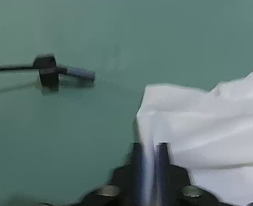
> What depth would a depth sensor at the camera report for pixel (107, 170)?
(A) 22.3 cm (B) 12.5 cm
(B) 12.5 cm
> Distance from pixel (33, 124) to the plug @ (48, 72)?
(A) 3.8 cm (B) 6.9 cm
(A) 3.8 cm
> i need the depth for pixel (43, 194)
(A) 5.3 cm (B) 11.3 cm (C) 1.1 cm (D) 2.5 cm
(B) 11.3 cm
> The plug @ (48, 72) vs pixel (242, 156), which is nearer the lens?
(A) pixel (242, 156) (B) the plug @ (48, 72)
(A) pixel (242, 156)
> which is deeper pixel (211, 24) or pixel (33, 124)
(A) pixel (33, 124) (B) pixel (211, 24)
(B) pixel (211, 24)
> I want to know how far pixel (250, 9) is from the camera.
(A) 25.8 cm (B) 14.1 cm
(A) 25.8 cm
> What depth does the camera see pixel (217, 156) at?
(A) 39.6 cm (B) 71.7 cm (C) 12.1 cm (D) 21.9 cm
(C) 12.1 cm
> Pixel (107, 170) and pixel (211, 24): distance?
(A) 29.7 cm (B) 45.2 cm (C) 12.9 cm (D) 19.5 cm
(D) 19.5 cm
